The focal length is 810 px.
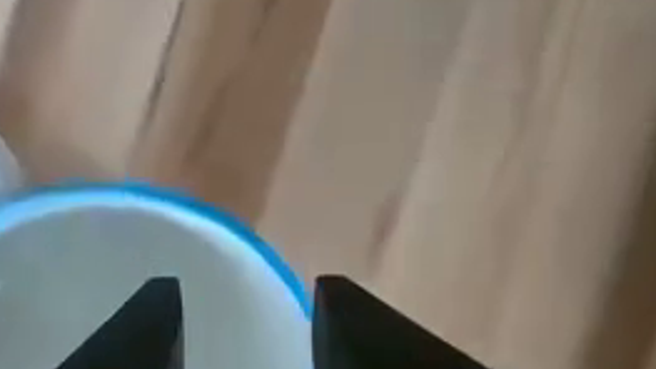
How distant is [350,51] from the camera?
0.829ft

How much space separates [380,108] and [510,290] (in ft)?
0.251

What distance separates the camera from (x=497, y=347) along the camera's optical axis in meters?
0.284

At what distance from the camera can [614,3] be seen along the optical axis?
28.4cm

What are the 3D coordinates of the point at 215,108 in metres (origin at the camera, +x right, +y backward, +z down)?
(-0.034, -0.239, -0.023)

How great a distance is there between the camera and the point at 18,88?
0.713 feet

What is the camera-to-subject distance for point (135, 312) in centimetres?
9.0

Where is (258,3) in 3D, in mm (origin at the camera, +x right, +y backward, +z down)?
(-22, -240, -54)

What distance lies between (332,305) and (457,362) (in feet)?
0.063

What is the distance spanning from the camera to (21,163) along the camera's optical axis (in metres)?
0.220

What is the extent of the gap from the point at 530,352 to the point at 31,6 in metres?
0.196

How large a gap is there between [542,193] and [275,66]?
10.0 cm

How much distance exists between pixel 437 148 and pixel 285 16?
2.56 inches

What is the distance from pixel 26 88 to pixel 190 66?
0.048m

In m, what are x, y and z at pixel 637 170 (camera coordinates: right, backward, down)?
(0.101, -0.295, -0.005)

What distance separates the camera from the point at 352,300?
9.9cm

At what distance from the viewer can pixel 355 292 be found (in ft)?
0.339

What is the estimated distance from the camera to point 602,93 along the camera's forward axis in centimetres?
28.6
